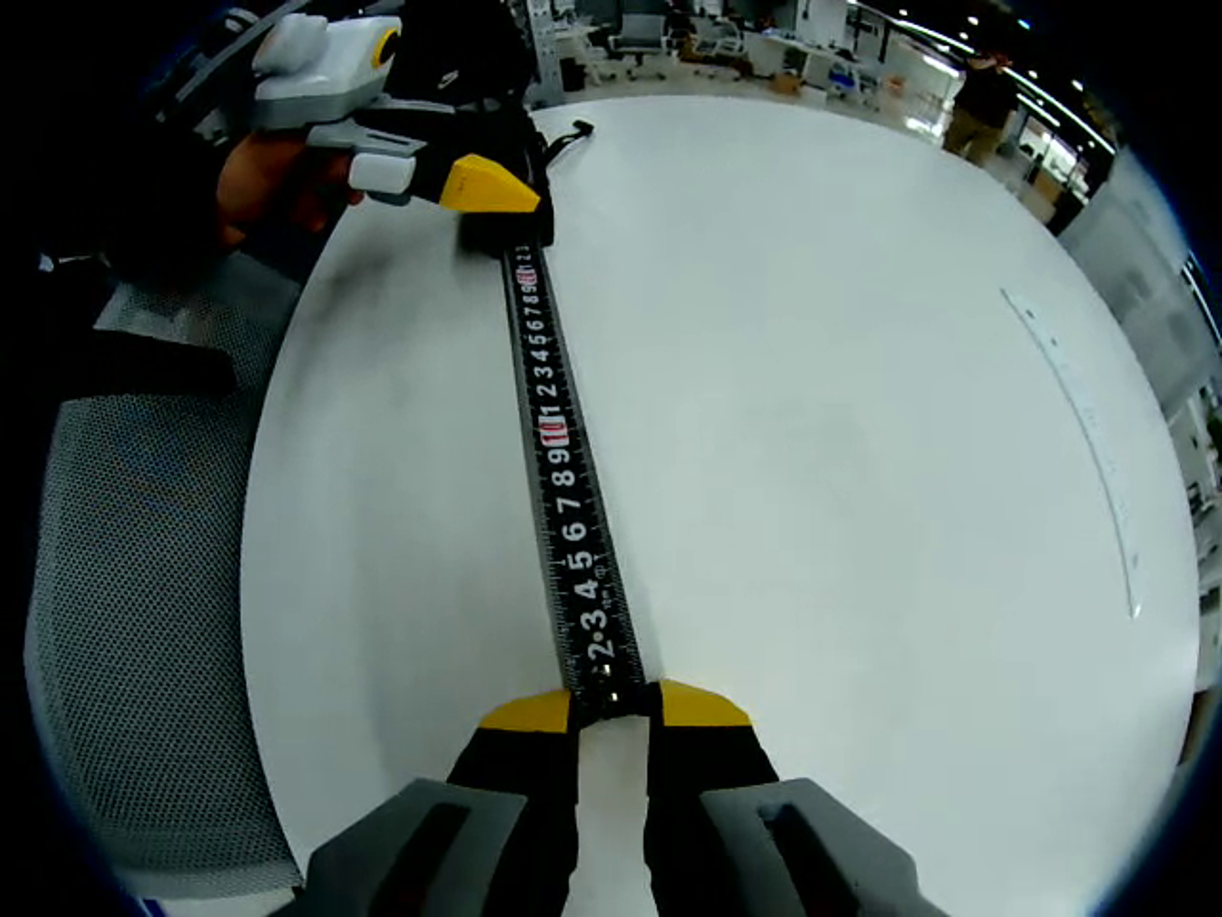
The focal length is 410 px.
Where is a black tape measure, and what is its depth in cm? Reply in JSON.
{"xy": [596, 640], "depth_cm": 11.2}
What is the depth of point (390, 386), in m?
0.182
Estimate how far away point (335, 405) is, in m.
0.183
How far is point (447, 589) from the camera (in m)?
0.143
